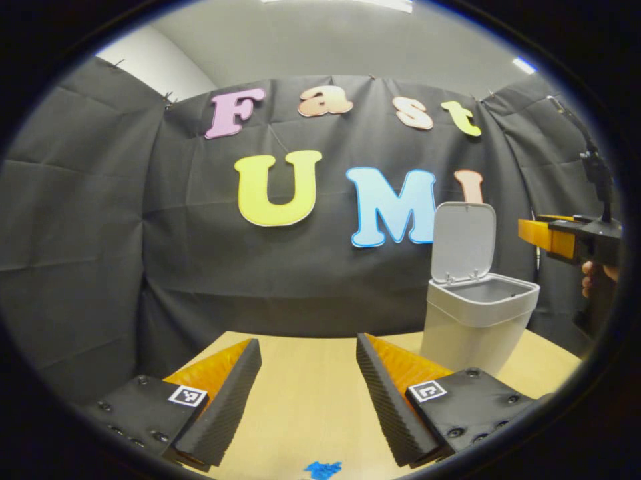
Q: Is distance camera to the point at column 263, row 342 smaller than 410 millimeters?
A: no
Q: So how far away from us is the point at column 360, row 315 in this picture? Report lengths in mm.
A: Close to 746 millimeters.
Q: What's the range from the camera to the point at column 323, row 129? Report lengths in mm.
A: Its depth is about 755 millimeters.
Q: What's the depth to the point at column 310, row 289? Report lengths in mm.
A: Somewhere near 739 millimeters.
